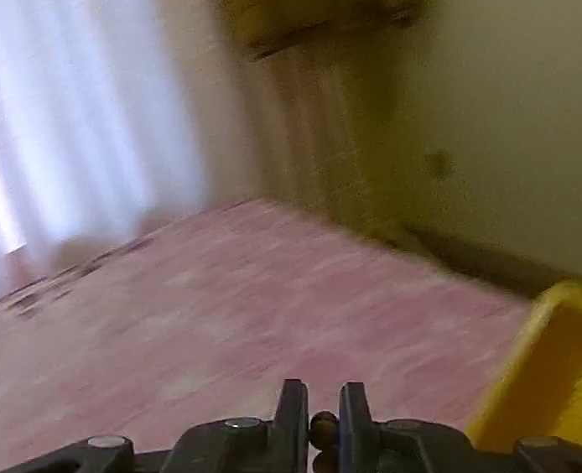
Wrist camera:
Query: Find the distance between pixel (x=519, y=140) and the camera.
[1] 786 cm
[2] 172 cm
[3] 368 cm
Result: [2] 172 cm
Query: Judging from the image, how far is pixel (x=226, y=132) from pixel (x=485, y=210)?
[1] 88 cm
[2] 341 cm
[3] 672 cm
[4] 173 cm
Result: [1] 88 cm
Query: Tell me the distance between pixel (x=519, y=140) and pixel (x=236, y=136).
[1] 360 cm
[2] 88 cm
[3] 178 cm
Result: [2] 88 cm
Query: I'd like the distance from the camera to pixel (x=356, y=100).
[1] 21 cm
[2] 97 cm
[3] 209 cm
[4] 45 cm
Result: [3] 209 cm
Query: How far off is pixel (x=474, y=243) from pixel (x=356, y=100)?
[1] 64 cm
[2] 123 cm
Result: [1] 64 cm
